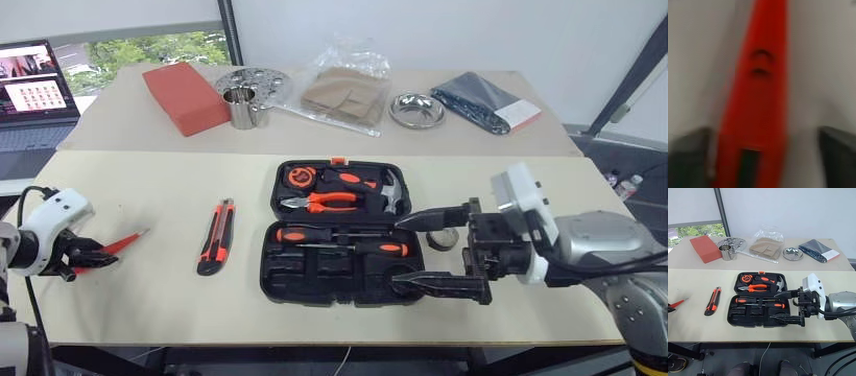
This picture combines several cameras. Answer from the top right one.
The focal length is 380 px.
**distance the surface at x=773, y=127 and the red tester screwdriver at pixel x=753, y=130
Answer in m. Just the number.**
0.005

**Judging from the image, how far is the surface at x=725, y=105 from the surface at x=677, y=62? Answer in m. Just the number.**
0.017

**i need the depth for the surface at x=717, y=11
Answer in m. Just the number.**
0.097

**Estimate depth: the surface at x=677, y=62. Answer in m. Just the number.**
0.099

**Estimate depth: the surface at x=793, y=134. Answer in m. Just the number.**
0.097

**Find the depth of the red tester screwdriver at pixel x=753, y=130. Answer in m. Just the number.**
0.100

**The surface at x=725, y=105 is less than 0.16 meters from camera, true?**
Yes

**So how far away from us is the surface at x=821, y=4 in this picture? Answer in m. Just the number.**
0.096

